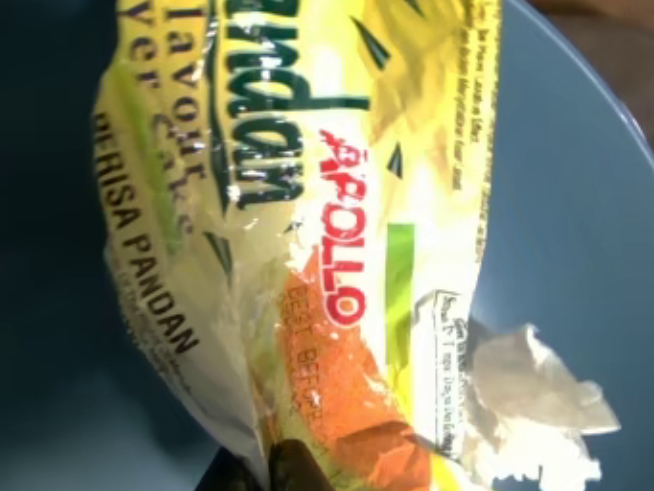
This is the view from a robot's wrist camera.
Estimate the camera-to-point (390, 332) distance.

9.5 centimeters

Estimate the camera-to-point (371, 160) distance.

9.1 centimeters

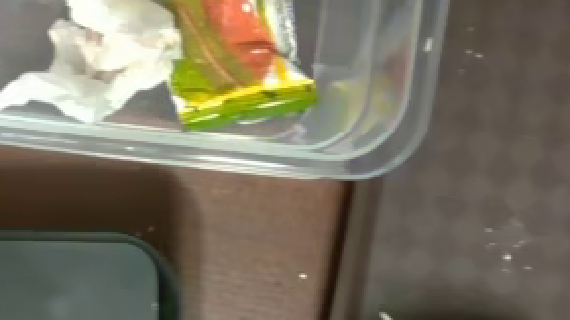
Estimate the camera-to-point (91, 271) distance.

25.5 centimeters

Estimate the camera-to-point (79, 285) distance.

25.5 centimeters

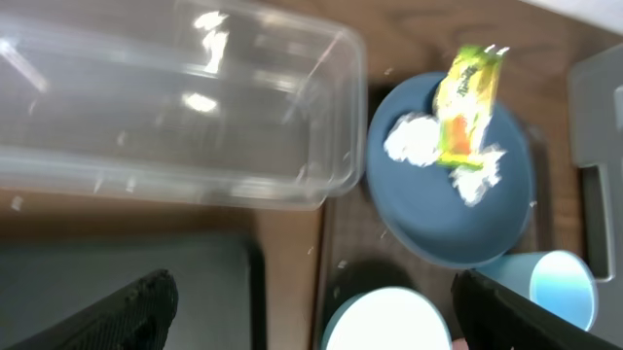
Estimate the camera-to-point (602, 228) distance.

39.7 centimeters

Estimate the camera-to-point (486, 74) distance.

32.1 centimeters

